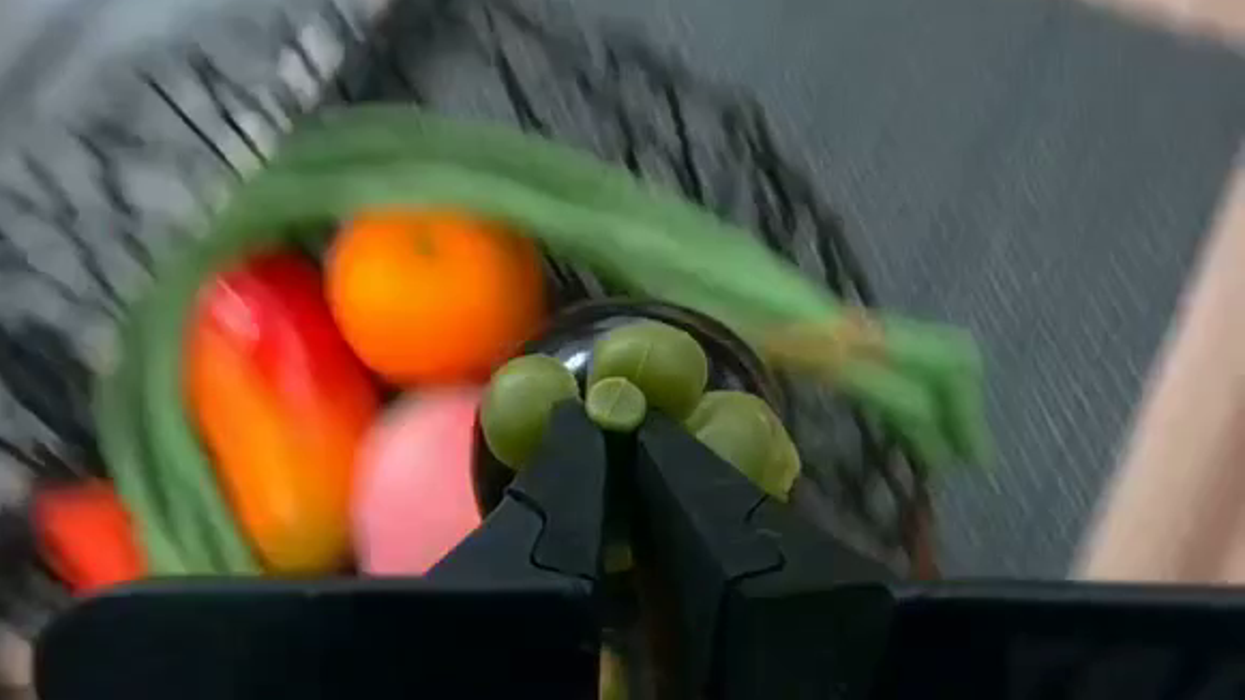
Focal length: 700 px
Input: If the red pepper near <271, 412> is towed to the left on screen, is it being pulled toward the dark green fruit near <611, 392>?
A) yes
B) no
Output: B
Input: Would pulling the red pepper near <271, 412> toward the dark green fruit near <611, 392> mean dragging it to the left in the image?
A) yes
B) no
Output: B
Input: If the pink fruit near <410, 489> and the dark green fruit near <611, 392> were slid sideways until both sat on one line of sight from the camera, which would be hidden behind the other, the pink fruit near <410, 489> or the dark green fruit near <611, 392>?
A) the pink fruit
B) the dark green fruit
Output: A
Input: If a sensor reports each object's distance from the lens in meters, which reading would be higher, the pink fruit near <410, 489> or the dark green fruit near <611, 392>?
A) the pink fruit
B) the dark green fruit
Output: A
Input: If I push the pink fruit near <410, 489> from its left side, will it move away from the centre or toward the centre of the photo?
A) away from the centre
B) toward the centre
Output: B
